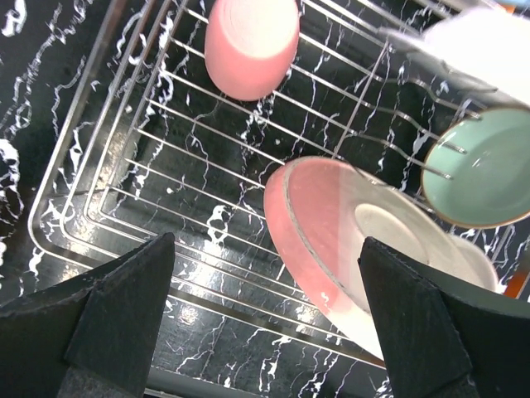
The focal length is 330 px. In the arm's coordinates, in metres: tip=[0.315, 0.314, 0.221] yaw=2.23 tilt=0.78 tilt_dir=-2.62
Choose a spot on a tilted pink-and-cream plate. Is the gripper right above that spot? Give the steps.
Tilted pink-and-cream plate: pixel (332, 224)
Going straight down, the gripper lands at: (240, 201)
Error right in the picture ≈ 0.057 m
Error up in the picture ≈ -0.005 m
Picture right, in the arm's axes = (cos(yaw), sin(yaw)) = (cos(2.23), sin(2.23)) = (-0.612, 0.790)
Picture up, in the arm's axes = (-sin(yaw), cos(yaw)) = (-0.790, -0.612)
Move = error right × picture right + error up × picture up = 0.057 × (-0.612, 0.790) + (-0.005) × (-0.790, -0.612) = (-0.031, 0.048) m
Target = tip + move = (0.315, 0.314) + (-0.031, 0.048) = (0.284, 0.362) m
Length of the move = √((-0.031)² + 0.048²) = 0.057 m
Lined up (within 0.02 m)? 0.057 ≥ 0.02, so no
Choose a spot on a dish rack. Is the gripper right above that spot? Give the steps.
Dish rack: pixel (124, 167)
Going straight down, the gripper lands at: (240, 201)
Error right in the picture ≈ -0.118 m
Error up in the picture ≈ 0.038 m
Picture right, in the arm's axes = (cos(yaw), sin(yaw)) = (cos(2.23), sin(2.23)) = (-0.612, 0.790)
Picture up, in the arm's axes = (-sin(yaw), cos(yaw)) = (-0.790, -0.612)
Move = error right × picture right + error up × picture up = -0.118 × (-0.612, 0.790) + 0.038 × (-0.790, -0.612) = (0.042, -0.116) m
Target = tip + move = (0.315, 0.314) + (0.042, -0.116) = (0.357, 0.198) m
Length of the move = √(0.042² + (-0.116)²) = 0.123 m
Lined up (within 0.02 m)? 0.123 ≥ 0.02, so no
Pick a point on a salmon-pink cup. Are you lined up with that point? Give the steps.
Salmon-pink cup: pixel (250, 41)
Going straight down, the gripper lands at: (240, 201)
Error right in the picture ≈ 0.002 m
Error up in the picture ≈ 0.116 m
Picture right, in the arm's axes = (cos(yaw), sin(yaw)) = (cos(2.23), sin(2.23)) = (-0.612, 0.790)
Picture up, in the arm's axes = (-sin(yaw), cos(yaw)) = (-0.790, -0.612)
Move = error right × picture right + error up × picture up = 0.002 × (-0.612, 0.790) + 0.116 × (-0.790, -0.612) = (-0.093, -0.069) m
Target = tip + move = (0.315, 0.314) + (-0.093, -0.069) = (0.222, 0.245) m
Length of the move = √((-0.093)² + (-0.069)²) = 0.116 m
Lined up (within 0.02 m)? 0.116 ≥ 0.02, so no
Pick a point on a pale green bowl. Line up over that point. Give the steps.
Pale green bowl: pixel (480, 167)
Going straight down, the gripper lands at: (240, 201)
Error right in the picture ≈ 0.227 m
Error up in the picture ≈ 0.035 m
Picture right, in the arm's axes = (cos(yaw), sin(yaw)) = (cos(2.23), sin(2.23)) = (-0.612, 0.790)
Picture up, in the arm's axes = (-sin(yaw), cos(yaw)) = (-0.790, -0.612)
Move = error right × picture right + error up × picture up = 0.227 × (-0.612, 0.790) + 0.035 × (-0.790, -0.612) = (-0.167, 0.158) m
Target = tip + move = (0.315, 0.314) + (-0.167, 0.158) = (0.148, 0.472) m
Length of the move = √((-0.167)² + 0.158²) = 0.230 m
Lined up before moving (within 0.02 m)? 0.230 ≥ 0.02, so no
